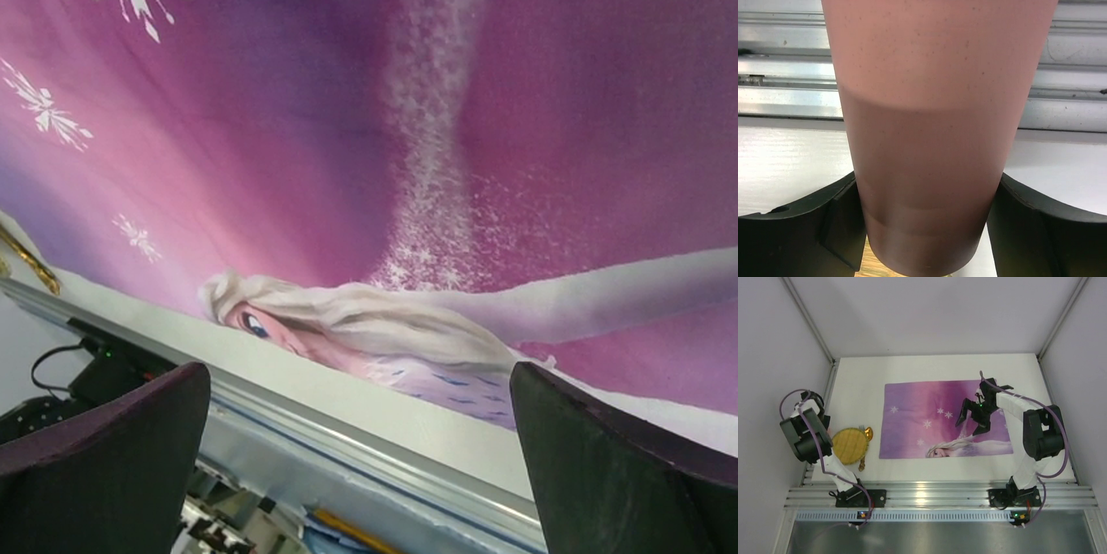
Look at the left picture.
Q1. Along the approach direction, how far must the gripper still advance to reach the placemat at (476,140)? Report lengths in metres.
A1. 0.028 metres

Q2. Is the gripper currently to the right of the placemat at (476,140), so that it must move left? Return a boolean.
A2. False

